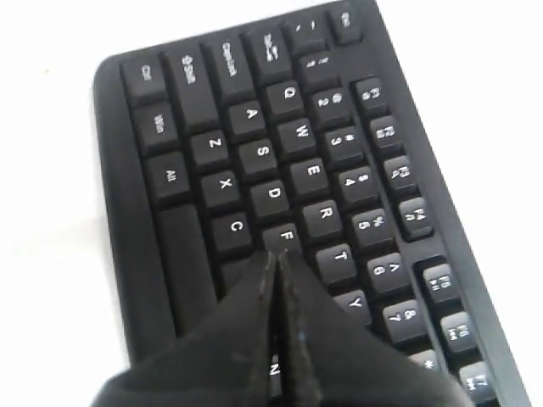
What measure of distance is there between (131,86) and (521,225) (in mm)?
191

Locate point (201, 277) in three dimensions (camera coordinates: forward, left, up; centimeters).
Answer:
(16.8, 2.8, -3.6)

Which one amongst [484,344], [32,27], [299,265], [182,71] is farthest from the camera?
[32,27]

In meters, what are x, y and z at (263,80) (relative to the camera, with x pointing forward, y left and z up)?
(0.190, 0.003, 0.048)

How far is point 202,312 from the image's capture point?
0.165 metres

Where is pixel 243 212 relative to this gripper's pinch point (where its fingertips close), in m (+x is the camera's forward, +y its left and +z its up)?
(0.056, 0.013, 0.023)

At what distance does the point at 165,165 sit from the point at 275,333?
0.329 ft

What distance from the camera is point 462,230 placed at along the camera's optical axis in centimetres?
17.8

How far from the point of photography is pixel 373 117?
0.188 metres

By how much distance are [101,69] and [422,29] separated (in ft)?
0.526

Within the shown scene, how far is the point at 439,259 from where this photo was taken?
174 mm

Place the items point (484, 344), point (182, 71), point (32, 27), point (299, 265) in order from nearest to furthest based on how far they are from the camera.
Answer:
point (299, 265)
point (484, 344)
point (182, 71)
point (32, 27)

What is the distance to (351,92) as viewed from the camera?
19.1 cm

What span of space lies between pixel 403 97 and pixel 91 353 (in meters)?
0.175

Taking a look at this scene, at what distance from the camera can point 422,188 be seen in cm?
18.0

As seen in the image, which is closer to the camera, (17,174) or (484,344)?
(484,344)

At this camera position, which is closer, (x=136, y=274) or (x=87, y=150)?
(x=136, y=274)

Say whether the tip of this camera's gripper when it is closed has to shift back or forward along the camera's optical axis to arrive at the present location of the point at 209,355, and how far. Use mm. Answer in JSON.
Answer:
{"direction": "back", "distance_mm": 56}

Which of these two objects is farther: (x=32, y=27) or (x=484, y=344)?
(x=32, y=27)

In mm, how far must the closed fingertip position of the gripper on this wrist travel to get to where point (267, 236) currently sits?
53

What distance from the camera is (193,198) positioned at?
17.7 cm

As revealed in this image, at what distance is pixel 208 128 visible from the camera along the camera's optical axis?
0.605ft

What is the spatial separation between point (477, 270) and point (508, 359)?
3.5cm

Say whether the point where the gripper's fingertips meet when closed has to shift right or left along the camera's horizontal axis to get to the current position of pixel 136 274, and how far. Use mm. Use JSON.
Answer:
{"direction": "left", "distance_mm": 57}

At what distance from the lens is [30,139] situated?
0.648ft

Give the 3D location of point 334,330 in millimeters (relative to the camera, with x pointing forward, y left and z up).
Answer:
(74, -11, -25)
